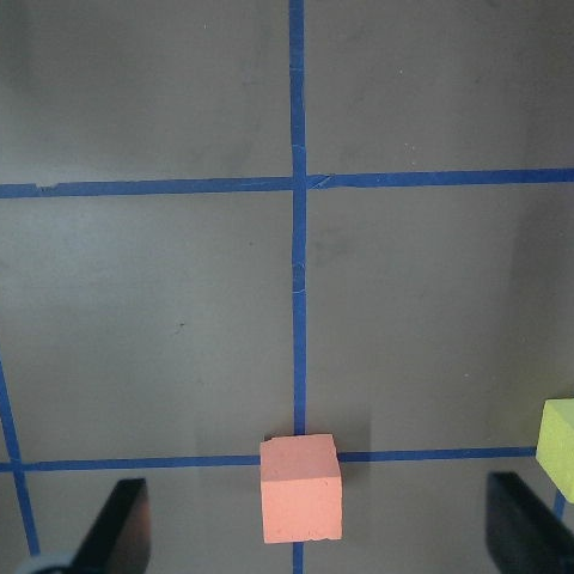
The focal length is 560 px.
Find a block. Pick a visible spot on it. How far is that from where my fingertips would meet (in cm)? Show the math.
Where the fingertips would meet: pixel (313, 487), depth ≈ 16.0 cm
Block: pixel (300, 478), depth ≈ 41.7 cm
Forward = object depth − fingertip depth = 41.7 − 16.0 = 25.7 cm
Right of the fingertips ≈ 0.9 cm
Down from the fingertips ≈ 8.6 cm
Distance = √(forward² + right² + down²) = √(25.7² + 0.9² + 8.6²) = 27.1 cm
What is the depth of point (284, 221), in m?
0.411
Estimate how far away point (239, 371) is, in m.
0.452
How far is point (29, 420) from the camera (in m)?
0.464
